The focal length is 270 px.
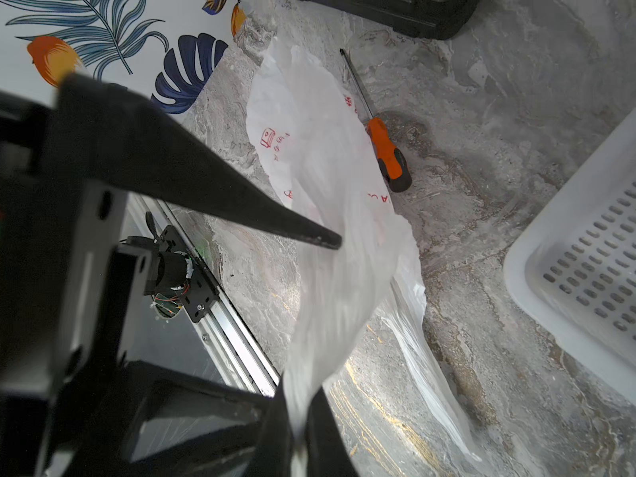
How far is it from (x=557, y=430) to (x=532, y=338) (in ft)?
0.271

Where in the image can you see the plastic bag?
(315, 165)

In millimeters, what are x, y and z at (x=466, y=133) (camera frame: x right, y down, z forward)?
(190, -127, 357)

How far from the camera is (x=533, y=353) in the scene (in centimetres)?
30.7

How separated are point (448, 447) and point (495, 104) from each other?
39.0 cm

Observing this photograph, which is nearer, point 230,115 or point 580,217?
point 580,217

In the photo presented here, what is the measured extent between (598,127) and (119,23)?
2.378ft

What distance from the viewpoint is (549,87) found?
33.0 centimetres

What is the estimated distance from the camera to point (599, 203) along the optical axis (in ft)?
0.992

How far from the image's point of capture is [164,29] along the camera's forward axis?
506mm

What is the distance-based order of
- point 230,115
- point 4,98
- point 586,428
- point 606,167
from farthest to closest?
point 230,115
point 586,428
point 606,167
point 4,98

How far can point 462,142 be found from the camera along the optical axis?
1.174 feet

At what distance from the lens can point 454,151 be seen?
0.360 metres

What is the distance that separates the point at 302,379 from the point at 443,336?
0.309 metres

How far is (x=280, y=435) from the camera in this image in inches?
2.61

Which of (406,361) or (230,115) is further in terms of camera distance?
(230,115)

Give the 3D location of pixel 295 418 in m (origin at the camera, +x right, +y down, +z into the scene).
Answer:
(-0.006, 0.046, 0.073)

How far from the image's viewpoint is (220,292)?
477mm
